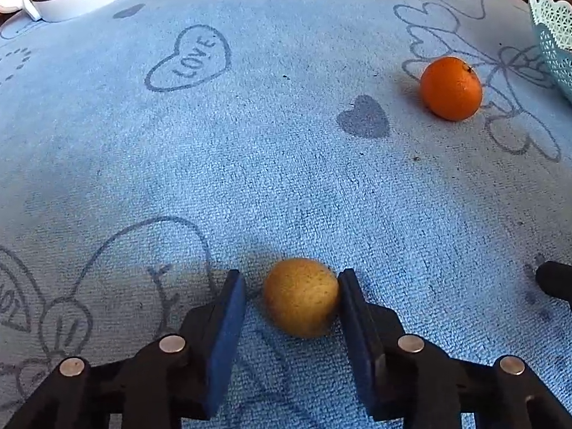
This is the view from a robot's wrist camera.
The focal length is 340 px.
(1) how wide is the small brown-yellow round fruit at <299, 287>, more than 4.1 cm?
Solution: no
(2) Please report the distance between the lens and the orange at <450, 84>. No need to be exact.
Solution: The orange at <450, 84> sits about 17 cm away.
